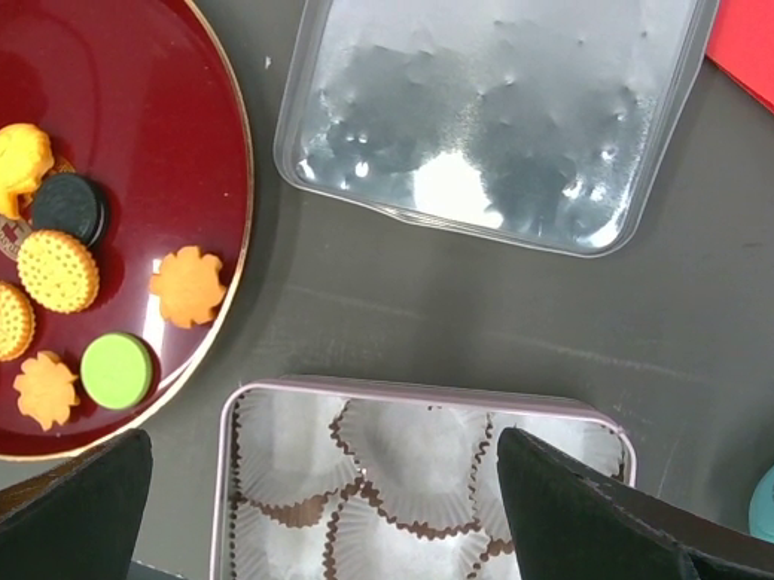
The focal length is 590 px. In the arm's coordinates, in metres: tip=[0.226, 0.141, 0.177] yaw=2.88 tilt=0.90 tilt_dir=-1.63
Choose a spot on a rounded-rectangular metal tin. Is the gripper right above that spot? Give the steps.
Rounded-rectangular metal tin: pixel (427, 399)
Where the gripper would land: (394, 403)
Error right in the picture ≈ 0.017 m
Error up in the picture ≈ 0.005 m
Picture right, in the arm's axes = (cos(yaw), sin(yaw)) = (cos(2.88), sin(2.88)) = (-0.966, 0.259)
Picture up, in the arm's axes = (-sin(yaw), cos(yaw)) = (-0.259, -0.966)
Move = error right × picture right + error up × picture up = 0.017 × (-0.966, 0.259) + 0.005 × (-0.259, -0.966) = (-0.018, 0.000) m
Target = tip + move = (0.226, 0.141) + (-0.018, 0.000) = (0.208, 0.141) m
Distance to move = √((-0.018)² + 0.000²) = 0.018 m
Lined up (within 0.02 m)? 0.018 < 0.02, so yes
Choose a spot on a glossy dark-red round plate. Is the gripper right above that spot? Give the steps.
Glossy dark-red round plate: pixel (40, 60)
Where the gripper would land: (394, 403)
Error right in the picture ≈ -0.217 m
Error up in the picture ≈ 0.200 m
Picture right, in the arm's axes = (cos(yaw), sin(yaw)) = (cos(2.88), sin(2.88)) = (-0.966, 0.259)
Picture up, in the arm's axes = (-sin(yaw), cos(yaw)) = (-0.259, -0.966)
Move = error right × picture right + error up × picture up = -0.217 × (-0.966, 0.259) + 0.200 × (-0.259, -0.966) = (0.158, -0.249) m
Target = tip + move = (0.226, 0.141) + (0.158, -0.249) = (0.384, -0.108) m
Distance to move = √(0.158² + (-0.249)²) = 0.295 m
Lined up (within 0.02 m)? 0.295 ≥ 0.02, so no
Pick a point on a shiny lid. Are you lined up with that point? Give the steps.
Shiny lid: pixel (494, 119)
Where the gripper would land: (394, 403)
Error right in the picture ≈ 0.047 m
Error up in the picture ≈ 0.142 m
Picture right, in the arm's axes = (cos(yaw), sin(yaw)) = (cos(2.88), sin(2.88)) = (-0.966, 0.259)
Picture up, in the arm's axes = (-sin(yaw), cos(yaw)) = (-0.259, -0.966)
Move = error right × picture right + error up × picture up = 0.047 × (-0.966, 0.259) + 0.142 × (-0.259, -0.966) = (-0.082, -0.125) m
Target = tip + move = (0.226, 0.141) + (-0.082, -0.125) = (0.144, 0.016) m
Distance to move = √((-0.082)² + (-0.125)²) = 0.149 m
Lined up (within 0.02 m)? 0.149 ≥ 0.02, so no
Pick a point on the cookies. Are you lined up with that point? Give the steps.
Cookies: pixel (58, 271)
Where the gripper would land: (394, 403)
Error right in the picture ≈ -0.192 m
Error up in the picture ≈ 0.070 m
Picture right, in the arm's axes = (cos(yaw), sin(yaw)) = (cos(2.88), sin(2.88)) = (-0.966, 0.259)
Picture up, in the arm's axes = (-sin(yaw), cos(yaw)) = (-0.259, -0.966)
Move = error right × picture right + error up × picture up = -0.192 × (-0.966, 0.259) + 0.070 × (-0.259, -0.966) = (0.167, -0.117) m
Target = tip + move = (0.226, 0.141) + (0.167, -0.117) = (0.393, 0.024) m
Distance to move = √(0.167² + (-0.117)²) = 0.204 m
Lined up (within 0.02 m)? 0.204 ≥ 0.02, so no
